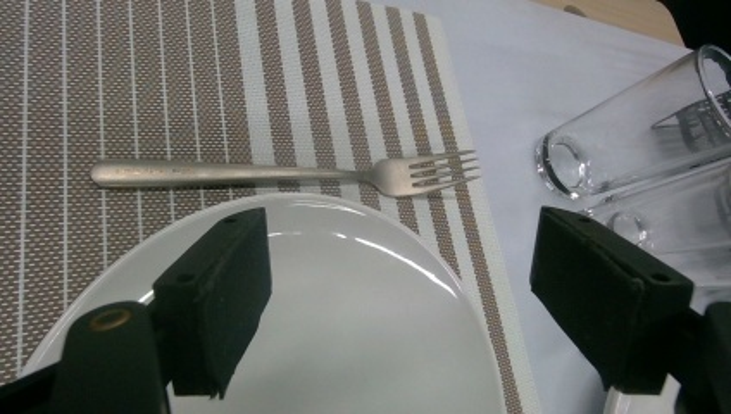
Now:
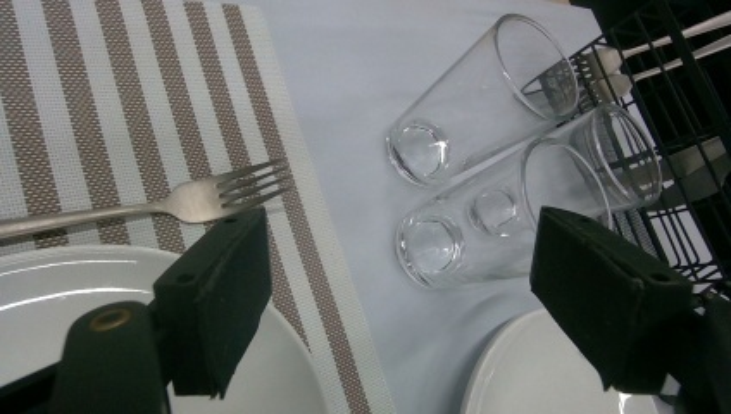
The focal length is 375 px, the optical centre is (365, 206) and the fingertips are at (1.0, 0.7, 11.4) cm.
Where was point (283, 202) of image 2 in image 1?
[455, 192]
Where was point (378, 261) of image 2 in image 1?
[526, 260]
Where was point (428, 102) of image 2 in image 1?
[579, 124]
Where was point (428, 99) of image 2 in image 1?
[580, 121]
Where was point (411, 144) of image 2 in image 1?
[558, 157]
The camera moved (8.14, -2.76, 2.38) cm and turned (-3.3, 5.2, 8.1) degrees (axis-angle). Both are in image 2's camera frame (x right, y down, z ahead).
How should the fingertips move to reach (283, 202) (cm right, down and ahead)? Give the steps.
Match in image 1: (455, 192)
Lens distortion: small
With the camera's turn undone = (455, 192) rotated by (3.3, -5.2, -8.1) degrees = (416, 161)
Disparity in x = 416 − 283 = 133 px
Pixels from centre = 416 − 365 = 51 px
Depth = (focal length × move right − pixels from centre × move ahead) ÷ disparity = (375 × 8.14 − 51 × 2.38) ÷ 133 = (3052.5 − 121.38) ÷ 133 = 2931.12 ÷ 133 = 22.0 cm
Right of the camera = (x − centre x) × depth ÷ focal length = (283 − 365) × 22.0 ÷ 375 = -4.8 cm
Down from the camera = (y − centre y) × depth ÷ focal length = (202 − 206) × 22.0 ÷ 375 = -0.2 cm
Offset = (right, down, depth) − fingertips = (-4.8, -0.2, 22.0) − (1.0, 0.7, 11.4) = (-5.8, -0.9, 10.6) cm
Is that point where the fingertips would close? no
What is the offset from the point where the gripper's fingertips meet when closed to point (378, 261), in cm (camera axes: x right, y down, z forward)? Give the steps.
Match in image 1: (526, 260)
Lens distortion: small
With the camera's turn undone = (526, 260) rotated by (3.3, -5.2, -8.1) degrees = (491, 217)
Disparity in x = 491 − 378 = 113 px
Pixels from centre = 491 − 365 = 126 px
Depth = (focal length × move right − pixels from centre × move ahead) ÷ disparity = (375 × 8.14 − 126 × 2.38) ÷ 113 = (3052.5 − 299.88) ÷ 113 = 2752.62 ÷ 113 = 24.4 cm
Right of the camera = (x − centre x) × depth ÷ focal length = (378 − 365) × 24.4 ÷ 375 = 0.8 cm
Down from the camera = (y − centre y) × depth ÷ focal length = (261 − 206) × 24.4 ÷ 375 = 3.6 cm
Offset = (right, down, depth) − fingertips = (0.8, 3.6, 24.4) − (1.0, 0.7, 11.4) = (-0.2, 2.9, 13.0) cm
Is that point where the fingertips would close? no
